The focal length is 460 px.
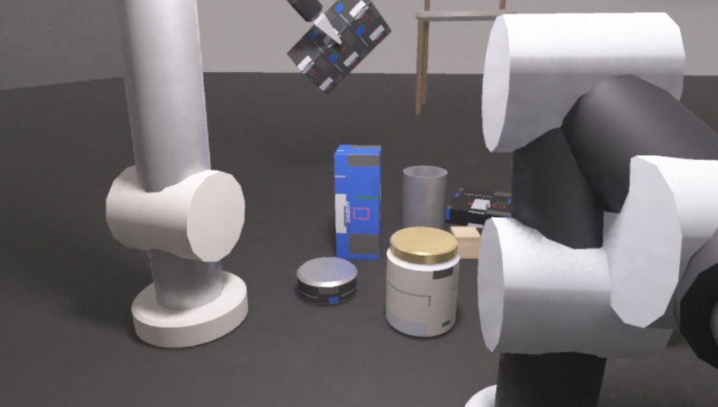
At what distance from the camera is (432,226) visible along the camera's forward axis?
2.833ft

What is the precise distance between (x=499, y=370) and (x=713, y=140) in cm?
21.7

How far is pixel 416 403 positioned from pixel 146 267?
49.4 cm

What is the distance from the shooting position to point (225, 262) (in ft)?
2.470

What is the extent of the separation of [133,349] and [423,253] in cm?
35.5

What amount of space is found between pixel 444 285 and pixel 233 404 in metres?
0.258

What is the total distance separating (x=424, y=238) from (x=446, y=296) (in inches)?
2.83

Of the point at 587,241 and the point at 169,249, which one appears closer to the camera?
the point at 587,241

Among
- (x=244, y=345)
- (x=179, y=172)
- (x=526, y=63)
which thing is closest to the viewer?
(x=526, y=63)

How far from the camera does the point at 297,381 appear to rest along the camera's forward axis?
488 mm

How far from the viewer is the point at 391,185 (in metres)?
1.147

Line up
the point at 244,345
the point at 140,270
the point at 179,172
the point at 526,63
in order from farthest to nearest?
the point at 140,270, the point at 244,345, the point at 179,172, the point at 526,63

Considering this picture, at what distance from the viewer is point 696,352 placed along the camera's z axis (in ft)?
0.719

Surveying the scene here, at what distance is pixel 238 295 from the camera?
58.7cm

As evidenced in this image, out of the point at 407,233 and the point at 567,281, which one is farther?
the point at 407,233

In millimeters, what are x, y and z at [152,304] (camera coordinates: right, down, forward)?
(-252, 124, 567)

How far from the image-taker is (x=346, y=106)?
8.282ft

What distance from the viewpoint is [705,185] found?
0.745 ft

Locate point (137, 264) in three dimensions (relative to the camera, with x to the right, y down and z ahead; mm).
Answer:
(-356, 99, 746)

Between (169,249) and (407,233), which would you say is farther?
(407,233)

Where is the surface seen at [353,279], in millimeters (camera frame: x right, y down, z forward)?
(-8, 104, 636)

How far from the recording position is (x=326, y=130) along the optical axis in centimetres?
185.9

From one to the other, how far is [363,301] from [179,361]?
0.242 meters
